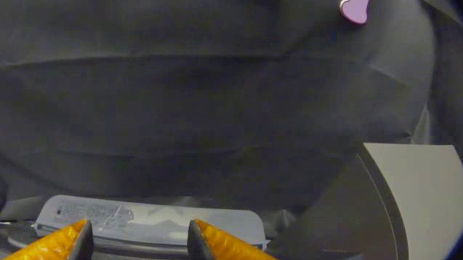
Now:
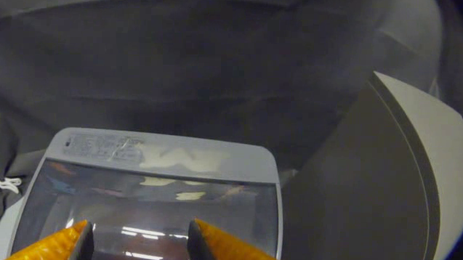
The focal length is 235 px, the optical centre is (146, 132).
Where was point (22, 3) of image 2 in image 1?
[10, 56]
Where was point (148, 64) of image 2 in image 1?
[137, 122]
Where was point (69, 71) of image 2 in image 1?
[58, 127]
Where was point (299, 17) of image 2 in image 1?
[289, 66]
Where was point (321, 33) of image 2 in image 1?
[311, 80]
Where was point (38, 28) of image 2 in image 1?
[26, 83]
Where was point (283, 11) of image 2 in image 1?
[273, 62]
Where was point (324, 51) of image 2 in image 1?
[313, 97]
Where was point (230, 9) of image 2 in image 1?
[219, 65]
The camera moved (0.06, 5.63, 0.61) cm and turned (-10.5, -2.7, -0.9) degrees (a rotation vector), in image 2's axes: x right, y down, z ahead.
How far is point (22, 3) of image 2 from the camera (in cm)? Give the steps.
In image 1: (10, 56)
Lens distortion: too large to triangulate
Depth by eye ≈ 38.2 cm
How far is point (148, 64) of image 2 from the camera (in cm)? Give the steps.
In image 1: (137, 122)
Lens distortion: too large to triangulate
Depth by eye ≈ 53.3 cm
